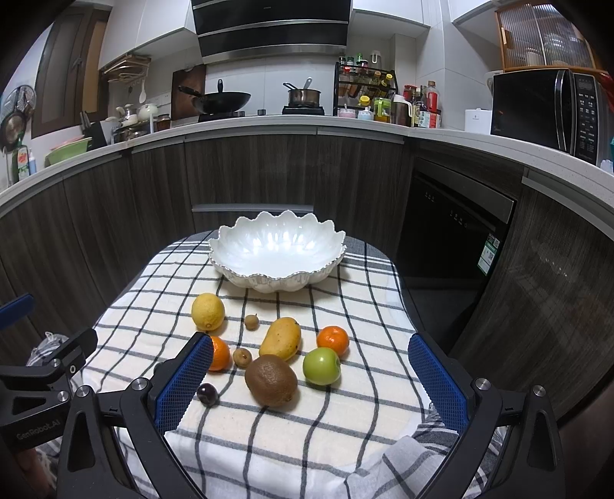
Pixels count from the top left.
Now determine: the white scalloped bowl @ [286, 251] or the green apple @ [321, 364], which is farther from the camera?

The white scalloped bowl

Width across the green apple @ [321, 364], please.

4.5 cm

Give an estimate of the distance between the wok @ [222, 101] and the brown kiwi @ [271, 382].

121.8 cm

